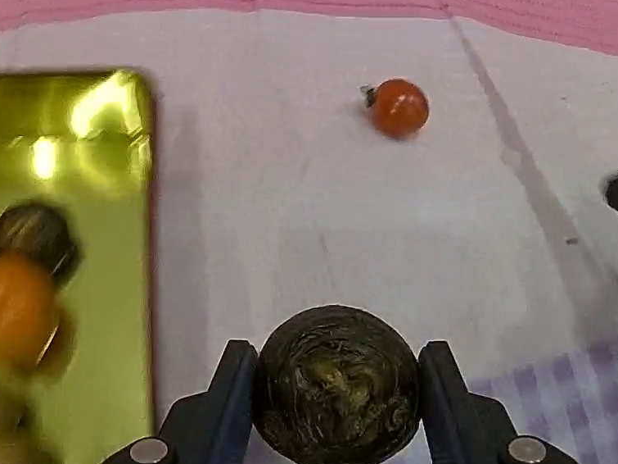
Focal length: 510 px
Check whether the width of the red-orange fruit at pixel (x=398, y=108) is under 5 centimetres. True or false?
True
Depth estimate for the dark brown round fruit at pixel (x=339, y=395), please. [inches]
It's about 3.9 inches away.
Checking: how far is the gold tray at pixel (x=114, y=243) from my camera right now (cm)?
Roughly 21.1 centimetres.
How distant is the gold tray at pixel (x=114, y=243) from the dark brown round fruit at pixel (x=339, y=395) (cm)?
Straight line: 15.3 centimetres.
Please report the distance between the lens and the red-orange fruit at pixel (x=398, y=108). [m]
That's 0.268 metres.
